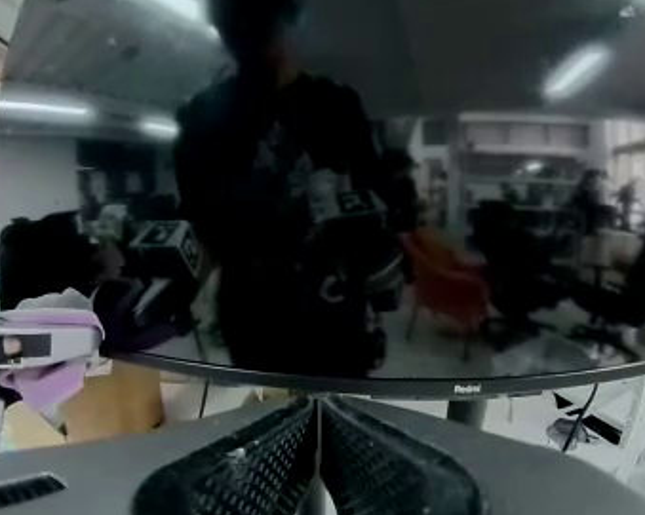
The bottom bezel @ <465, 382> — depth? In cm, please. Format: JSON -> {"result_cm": 19.4}
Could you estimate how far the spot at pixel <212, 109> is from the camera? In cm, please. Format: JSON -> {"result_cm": 20.3}
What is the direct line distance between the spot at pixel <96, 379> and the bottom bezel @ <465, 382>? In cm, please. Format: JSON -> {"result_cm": 63.7}
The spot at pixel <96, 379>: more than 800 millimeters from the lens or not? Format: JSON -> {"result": false}
